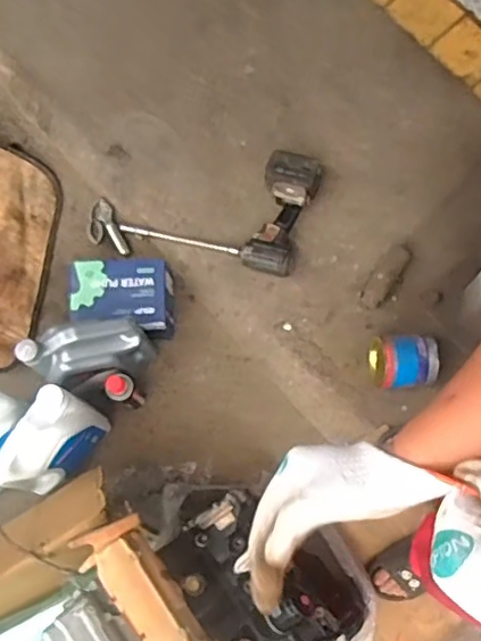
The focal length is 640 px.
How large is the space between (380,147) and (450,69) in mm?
296

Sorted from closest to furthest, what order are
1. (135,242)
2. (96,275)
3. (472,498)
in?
(472,498), (96,275), (135,242)

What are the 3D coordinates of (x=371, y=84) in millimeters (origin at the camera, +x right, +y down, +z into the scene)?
(324, -571, 1663)

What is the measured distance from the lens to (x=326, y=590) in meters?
1.22

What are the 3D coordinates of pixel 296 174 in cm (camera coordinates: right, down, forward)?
(12.8, -32.2, 149.9)

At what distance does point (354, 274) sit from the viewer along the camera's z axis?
153.2 centimetres

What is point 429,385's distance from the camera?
4.555 feet

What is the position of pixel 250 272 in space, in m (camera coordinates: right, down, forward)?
(0.025, -0.106, 1.504)

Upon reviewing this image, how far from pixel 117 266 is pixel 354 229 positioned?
56.0 centimetres

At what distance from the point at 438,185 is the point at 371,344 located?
0.44 m

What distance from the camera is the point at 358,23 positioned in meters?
1.69

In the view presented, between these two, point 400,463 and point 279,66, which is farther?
point 279,66

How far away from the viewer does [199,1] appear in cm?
175.5

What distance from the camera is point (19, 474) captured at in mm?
1223

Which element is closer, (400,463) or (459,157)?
(400,463)

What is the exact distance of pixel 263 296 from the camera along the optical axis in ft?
4.89

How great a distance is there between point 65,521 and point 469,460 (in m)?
0.86

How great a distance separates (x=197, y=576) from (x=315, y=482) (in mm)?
751

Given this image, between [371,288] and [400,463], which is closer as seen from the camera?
[400,463]

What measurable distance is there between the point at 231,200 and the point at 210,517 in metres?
0.76

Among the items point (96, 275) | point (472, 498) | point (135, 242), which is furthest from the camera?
point (135, 242)

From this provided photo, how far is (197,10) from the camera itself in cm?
175.1

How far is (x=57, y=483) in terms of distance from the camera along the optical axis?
138.4cm
